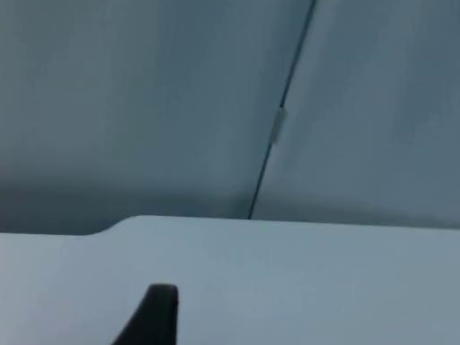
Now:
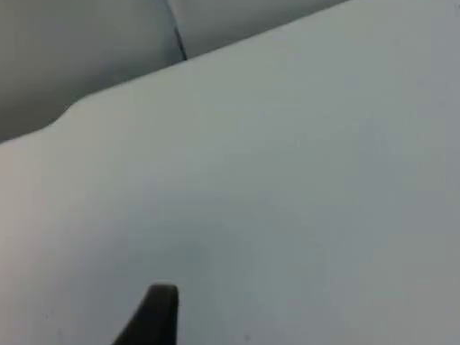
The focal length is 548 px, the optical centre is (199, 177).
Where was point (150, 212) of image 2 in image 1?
out of view
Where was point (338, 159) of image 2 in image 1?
out of view
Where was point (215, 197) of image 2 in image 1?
out of view
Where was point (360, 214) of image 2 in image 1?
out of view
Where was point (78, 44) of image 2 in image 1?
[161, 166]
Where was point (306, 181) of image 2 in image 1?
out of view
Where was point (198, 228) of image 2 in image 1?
out of view
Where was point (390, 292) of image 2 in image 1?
out of view
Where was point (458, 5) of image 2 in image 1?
out of view
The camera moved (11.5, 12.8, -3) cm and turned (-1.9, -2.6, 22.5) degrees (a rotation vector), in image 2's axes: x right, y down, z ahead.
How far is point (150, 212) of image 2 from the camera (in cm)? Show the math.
In image 1: out of view, so can't triangulate
Estimated depth ≈ 48.7 cm
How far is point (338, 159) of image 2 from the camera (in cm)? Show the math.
In image 1: out of view, so can't triangulate
Estimated depth ≈ 48.2 cm
